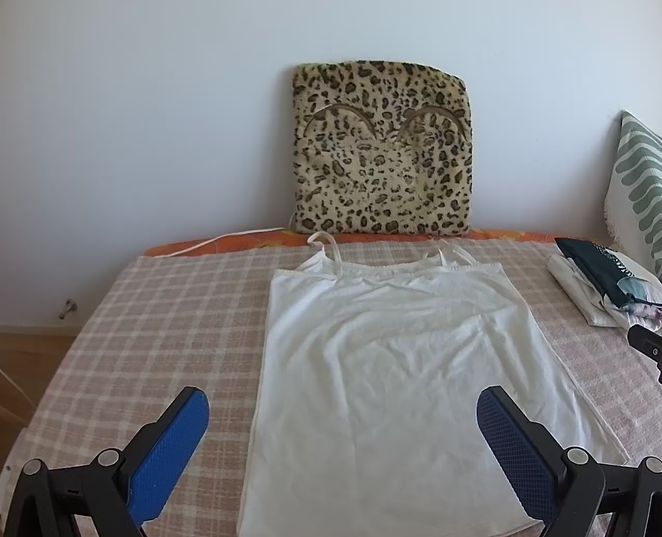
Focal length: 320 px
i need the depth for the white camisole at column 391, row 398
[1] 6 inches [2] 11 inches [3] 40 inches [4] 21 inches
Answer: [2] 11 inches
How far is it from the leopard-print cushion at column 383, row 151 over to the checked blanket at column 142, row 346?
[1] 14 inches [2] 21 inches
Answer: [2] 21 inches
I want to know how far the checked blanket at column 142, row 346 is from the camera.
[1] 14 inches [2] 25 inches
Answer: [1] 14 inches
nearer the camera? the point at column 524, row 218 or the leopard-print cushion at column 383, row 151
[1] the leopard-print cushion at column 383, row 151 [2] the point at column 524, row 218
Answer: [1] the leopard-print cushion at column 383, row 151
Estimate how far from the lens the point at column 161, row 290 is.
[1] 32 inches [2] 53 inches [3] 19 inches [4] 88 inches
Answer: [3] 19 inches
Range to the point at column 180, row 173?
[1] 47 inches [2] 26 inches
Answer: [2] 26 inches
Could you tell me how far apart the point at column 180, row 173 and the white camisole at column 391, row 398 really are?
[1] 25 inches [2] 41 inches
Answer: [1] 25 inches
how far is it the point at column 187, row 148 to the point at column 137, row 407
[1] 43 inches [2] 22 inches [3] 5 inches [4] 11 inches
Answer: [2] 22 inches
